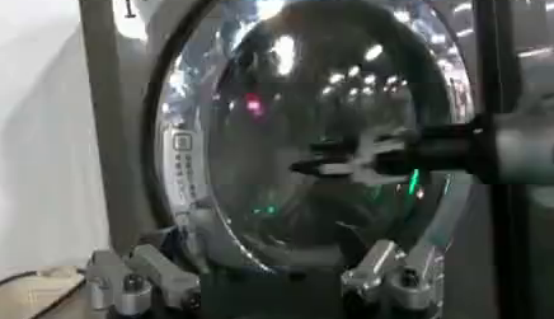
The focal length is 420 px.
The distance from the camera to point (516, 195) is 80.1 cm.
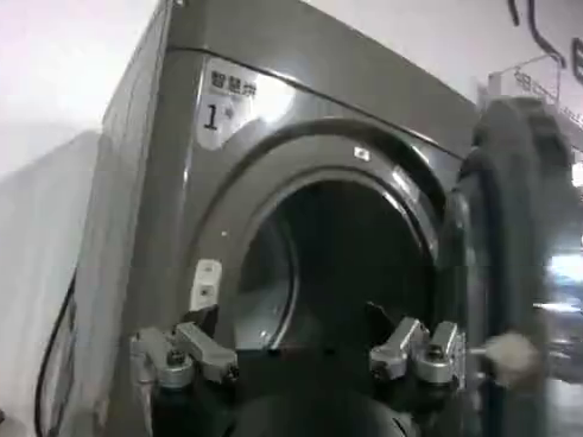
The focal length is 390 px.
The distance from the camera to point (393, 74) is 69.3 cm.
